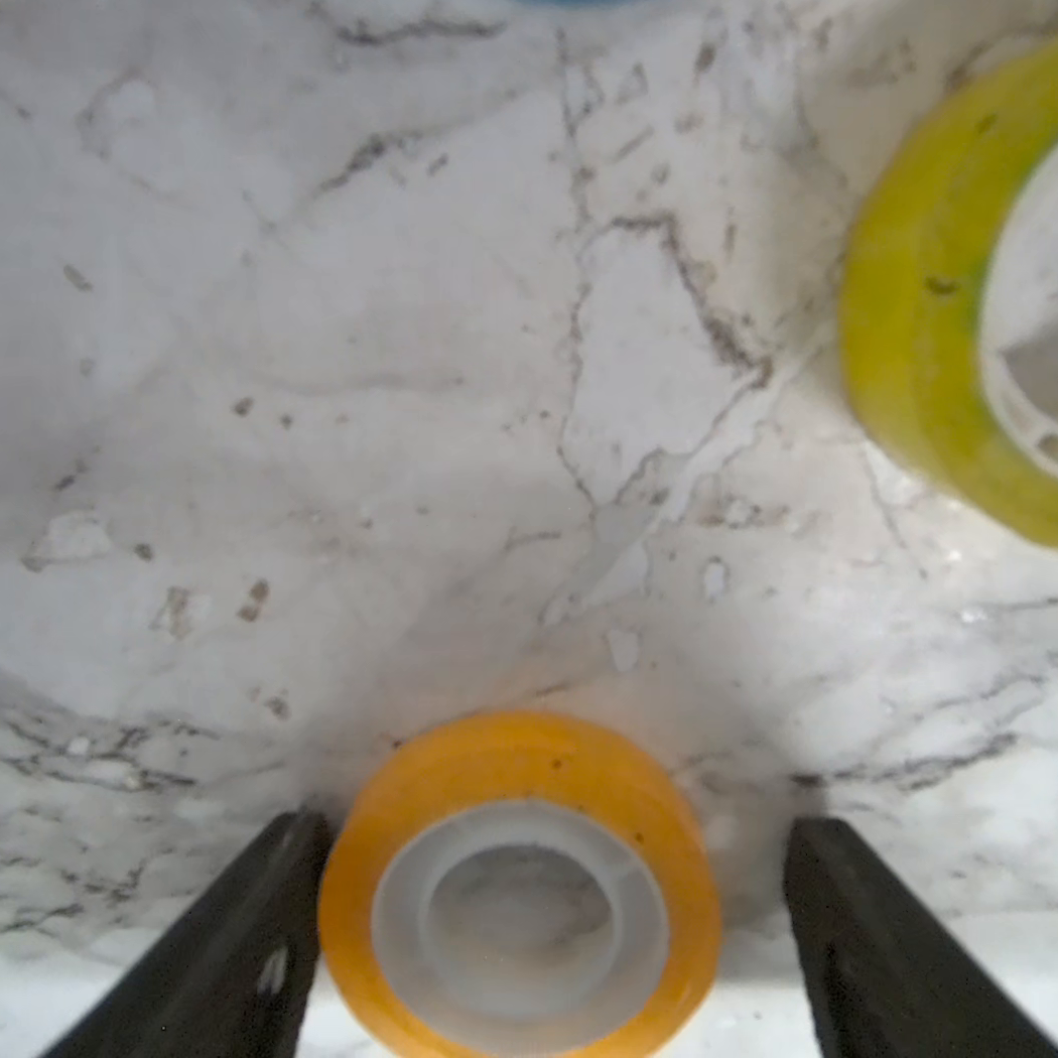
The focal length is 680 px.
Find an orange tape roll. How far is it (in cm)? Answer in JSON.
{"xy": [530, 795], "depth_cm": 8.1}
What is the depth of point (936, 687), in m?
0.089
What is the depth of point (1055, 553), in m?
0.085
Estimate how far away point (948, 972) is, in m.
0.065
